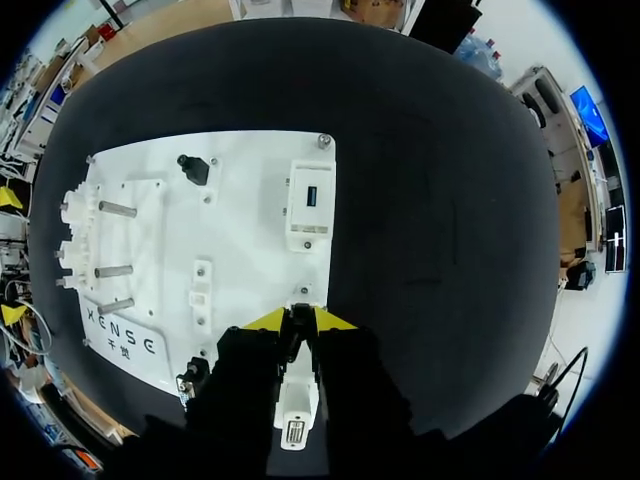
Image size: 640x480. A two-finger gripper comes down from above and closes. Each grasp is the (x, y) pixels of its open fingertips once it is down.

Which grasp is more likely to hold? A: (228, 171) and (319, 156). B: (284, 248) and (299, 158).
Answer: B

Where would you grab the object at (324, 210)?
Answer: [[272, 200], [347, 205]]

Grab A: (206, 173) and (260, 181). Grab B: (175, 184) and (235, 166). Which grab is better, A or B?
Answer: B

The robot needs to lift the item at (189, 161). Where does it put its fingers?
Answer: [[180, 174], [227, 179]]

